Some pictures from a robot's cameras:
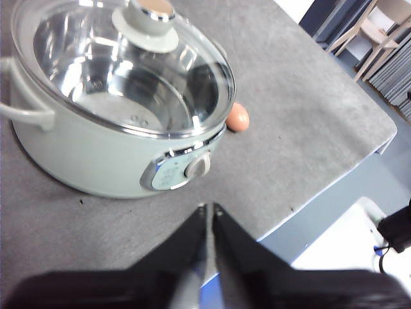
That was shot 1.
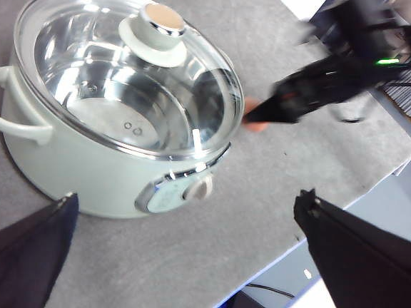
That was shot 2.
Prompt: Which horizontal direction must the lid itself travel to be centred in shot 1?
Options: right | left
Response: right

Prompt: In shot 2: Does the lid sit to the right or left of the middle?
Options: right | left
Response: left

